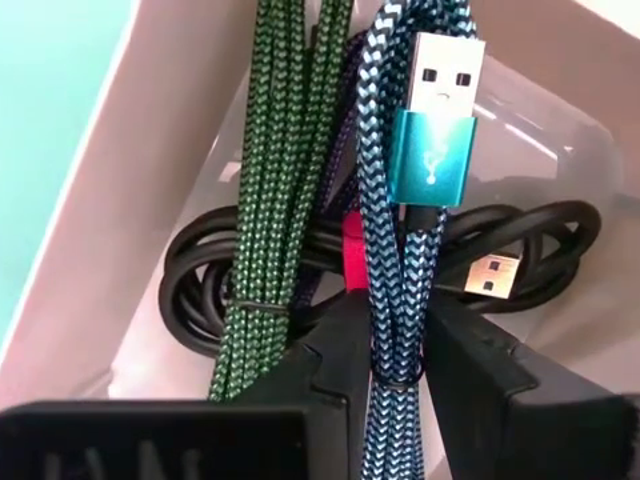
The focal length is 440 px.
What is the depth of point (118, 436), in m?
0.034
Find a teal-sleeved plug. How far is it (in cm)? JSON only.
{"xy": [435, 124], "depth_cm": 8.2}
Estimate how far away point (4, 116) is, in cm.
14.4
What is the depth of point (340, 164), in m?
0.119
